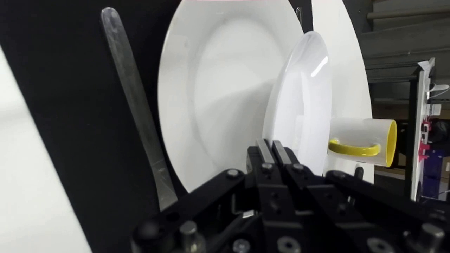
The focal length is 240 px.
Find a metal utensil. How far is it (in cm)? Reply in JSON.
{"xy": [113, 26], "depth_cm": 16.1}
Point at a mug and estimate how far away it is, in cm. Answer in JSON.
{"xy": [363, 137], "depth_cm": 41.2}
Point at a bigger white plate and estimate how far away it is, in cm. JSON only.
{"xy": [232, 38], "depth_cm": 23.3}
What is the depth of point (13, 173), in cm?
13.4
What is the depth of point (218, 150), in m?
0.235
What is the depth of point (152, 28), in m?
0.184
